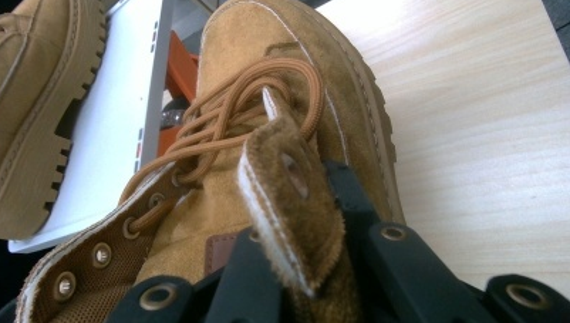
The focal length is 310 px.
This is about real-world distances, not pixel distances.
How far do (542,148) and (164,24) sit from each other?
0.33 m

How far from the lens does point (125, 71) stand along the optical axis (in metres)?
0.28

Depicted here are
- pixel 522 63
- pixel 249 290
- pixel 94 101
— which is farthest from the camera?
pixel 94 101

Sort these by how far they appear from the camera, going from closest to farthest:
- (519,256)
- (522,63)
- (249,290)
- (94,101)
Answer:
(249,290)
(519,256)
(522,63)
(94,101)

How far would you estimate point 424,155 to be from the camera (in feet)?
0.93

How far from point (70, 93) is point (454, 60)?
37.4cm

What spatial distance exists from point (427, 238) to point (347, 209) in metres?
0.22

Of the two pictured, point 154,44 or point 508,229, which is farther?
point 154,44

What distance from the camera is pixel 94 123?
291 millimetres

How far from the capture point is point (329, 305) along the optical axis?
0.06 metres

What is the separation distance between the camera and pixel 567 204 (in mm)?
221

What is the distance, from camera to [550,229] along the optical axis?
22.3cm

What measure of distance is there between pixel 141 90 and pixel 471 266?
0.992 feet

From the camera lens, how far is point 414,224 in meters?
0.28

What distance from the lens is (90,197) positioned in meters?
0.25

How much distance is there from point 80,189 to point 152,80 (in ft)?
0.39

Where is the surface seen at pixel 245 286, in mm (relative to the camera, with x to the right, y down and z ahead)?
(-8, 24, 60)

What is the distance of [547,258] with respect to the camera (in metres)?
0.22

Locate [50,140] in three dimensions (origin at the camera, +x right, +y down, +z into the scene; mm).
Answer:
(-223, -20, 289)

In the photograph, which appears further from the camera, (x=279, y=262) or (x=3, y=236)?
(x=3, y=236)

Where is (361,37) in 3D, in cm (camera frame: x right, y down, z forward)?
(8.7, -14.0, 35.0)

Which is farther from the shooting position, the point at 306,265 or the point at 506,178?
the point at 506,178

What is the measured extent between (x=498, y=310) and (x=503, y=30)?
0.30 m
